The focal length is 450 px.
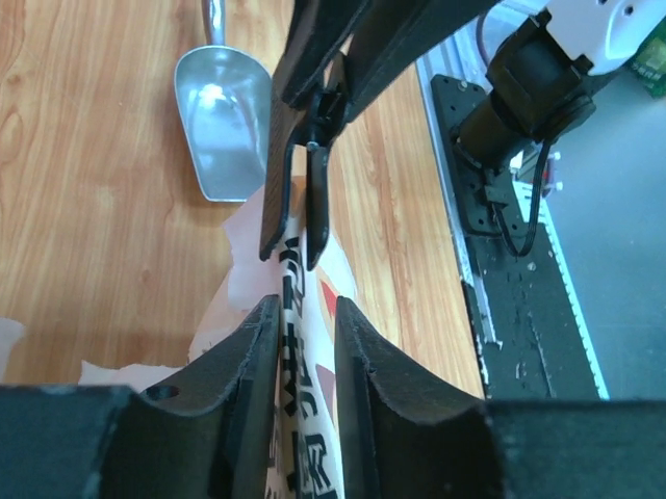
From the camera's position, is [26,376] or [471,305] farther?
[471,305]

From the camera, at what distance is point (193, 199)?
33.7cm

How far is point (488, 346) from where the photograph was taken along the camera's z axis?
382 millimetres

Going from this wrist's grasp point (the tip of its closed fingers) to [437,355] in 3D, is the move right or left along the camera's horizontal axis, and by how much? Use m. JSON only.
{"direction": "right", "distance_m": 0.091}

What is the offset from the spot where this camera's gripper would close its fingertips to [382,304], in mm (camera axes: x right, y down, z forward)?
(48, 25, 213)

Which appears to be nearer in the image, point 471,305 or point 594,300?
point 471,305

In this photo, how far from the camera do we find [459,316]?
15.18 inches

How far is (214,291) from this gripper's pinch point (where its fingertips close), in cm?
18.0

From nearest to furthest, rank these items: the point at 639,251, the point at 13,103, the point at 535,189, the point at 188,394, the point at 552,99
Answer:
the point at 188,394 → the point at 13,103 → the point at 552,99 → the point at 535,189 → the point at 639,251

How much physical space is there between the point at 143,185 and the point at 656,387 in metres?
0.49

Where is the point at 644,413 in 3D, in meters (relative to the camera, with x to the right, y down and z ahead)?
(0.024, 0.013, 0.036)

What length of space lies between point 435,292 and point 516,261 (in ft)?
0.34

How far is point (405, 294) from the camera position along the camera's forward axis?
0.37 m

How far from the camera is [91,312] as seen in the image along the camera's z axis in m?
0.27

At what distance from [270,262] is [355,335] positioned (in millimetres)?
59

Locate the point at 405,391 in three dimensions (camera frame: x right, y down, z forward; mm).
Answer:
(12, 24, 78)

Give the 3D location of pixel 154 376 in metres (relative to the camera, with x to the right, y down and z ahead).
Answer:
(-0.111, 0.079, 0.273)

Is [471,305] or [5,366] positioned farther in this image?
[471,305]

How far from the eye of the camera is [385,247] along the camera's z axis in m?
0.39

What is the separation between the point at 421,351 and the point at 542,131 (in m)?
0.21

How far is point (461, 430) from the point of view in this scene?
0.04 meters

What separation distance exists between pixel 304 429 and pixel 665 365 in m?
0.47

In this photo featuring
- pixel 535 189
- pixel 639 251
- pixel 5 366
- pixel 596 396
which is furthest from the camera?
pixel 639 251

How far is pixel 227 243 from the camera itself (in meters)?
0.33

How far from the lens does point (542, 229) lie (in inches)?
18.45

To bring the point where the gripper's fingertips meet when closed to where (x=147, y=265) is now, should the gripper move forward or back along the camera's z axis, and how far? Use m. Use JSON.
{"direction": "forward", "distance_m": 0.152}

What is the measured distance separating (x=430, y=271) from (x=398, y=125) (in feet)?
0.53
